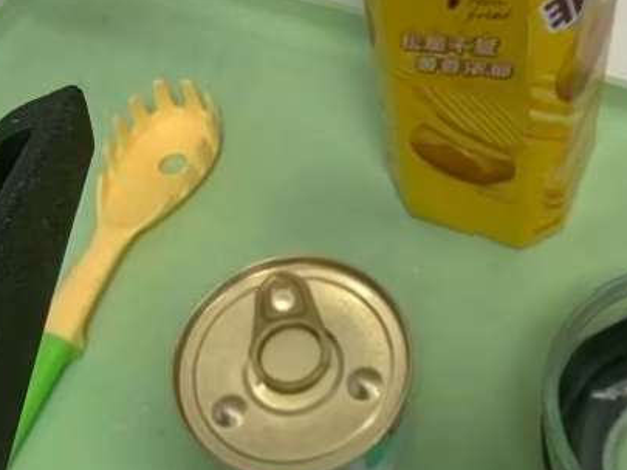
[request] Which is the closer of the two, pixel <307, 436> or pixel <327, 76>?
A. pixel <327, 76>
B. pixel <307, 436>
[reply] B
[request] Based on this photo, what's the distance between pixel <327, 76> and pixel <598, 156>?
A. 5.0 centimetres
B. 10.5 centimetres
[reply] B
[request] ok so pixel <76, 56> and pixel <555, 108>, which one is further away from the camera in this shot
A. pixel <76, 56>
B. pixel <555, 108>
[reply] A
